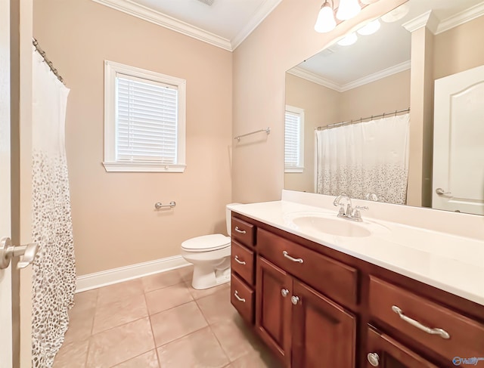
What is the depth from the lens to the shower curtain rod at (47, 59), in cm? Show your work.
Edge pixels: (32, 39), (63, 83)
Actual size across the line of sight ~ 34.0 cm
Size in pixels = sqrt((63 - 32)**2 + (83 - 39)**2) = 54 px
Focal length ~ 200 px
Depth = focal length * actual size / size in pixels = 200 * 34.0 / 54 = 125.9 cm
